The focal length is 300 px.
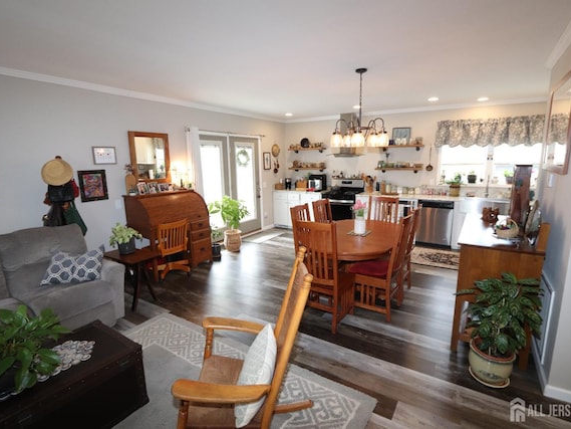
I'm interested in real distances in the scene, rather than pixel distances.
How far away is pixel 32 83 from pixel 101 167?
1063mm

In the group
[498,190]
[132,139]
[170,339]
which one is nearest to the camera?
[170,339]

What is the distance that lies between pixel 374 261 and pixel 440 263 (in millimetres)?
1841

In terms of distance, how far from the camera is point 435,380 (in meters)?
2.09

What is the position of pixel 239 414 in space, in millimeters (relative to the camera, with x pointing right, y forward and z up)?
(-195, 1268, -849)

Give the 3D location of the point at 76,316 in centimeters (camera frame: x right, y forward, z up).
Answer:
(-181, 264, -89)

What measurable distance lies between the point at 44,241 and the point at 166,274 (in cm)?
155

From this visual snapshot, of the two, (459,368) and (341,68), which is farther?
(341,68)

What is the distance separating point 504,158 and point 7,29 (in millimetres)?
6502

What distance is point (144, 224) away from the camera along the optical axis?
12.8 ft

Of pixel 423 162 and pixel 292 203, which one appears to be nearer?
pixel 423 162

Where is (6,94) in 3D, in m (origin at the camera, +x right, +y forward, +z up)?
(-2.80, 3.08, 1.20)

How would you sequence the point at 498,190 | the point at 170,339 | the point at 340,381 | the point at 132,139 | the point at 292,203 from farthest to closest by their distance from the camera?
1. the point at 292,203
2. the point at 498,190
3. the point at 132,139
4. the point at 170,339
5. the point at 340,381

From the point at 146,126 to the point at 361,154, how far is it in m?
4.08

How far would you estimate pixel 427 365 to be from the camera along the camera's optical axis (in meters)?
2.25

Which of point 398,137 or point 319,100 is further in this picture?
point 398,137

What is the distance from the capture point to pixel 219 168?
5.58 metres

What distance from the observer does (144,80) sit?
3517mm

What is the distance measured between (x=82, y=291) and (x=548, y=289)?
3.73 m

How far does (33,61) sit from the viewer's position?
2829mm

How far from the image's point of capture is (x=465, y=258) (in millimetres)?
2232

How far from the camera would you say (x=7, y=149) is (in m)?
3.12

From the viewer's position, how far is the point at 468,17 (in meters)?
1.95
